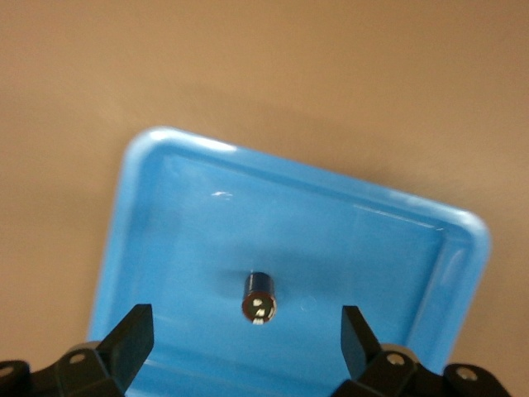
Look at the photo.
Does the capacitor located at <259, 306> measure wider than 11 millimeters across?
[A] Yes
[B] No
[A] Yes
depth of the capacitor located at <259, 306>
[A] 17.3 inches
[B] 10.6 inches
[B] 10.6 inches
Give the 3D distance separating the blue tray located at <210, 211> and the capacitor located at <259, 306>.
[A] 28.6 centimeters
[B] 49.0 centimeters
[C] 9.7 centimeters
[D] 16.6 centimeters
[C] 9.7 centimeters
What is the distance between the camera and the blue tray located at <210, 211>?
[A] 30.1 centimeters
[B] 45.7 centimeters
[A] 30.1 centimeters
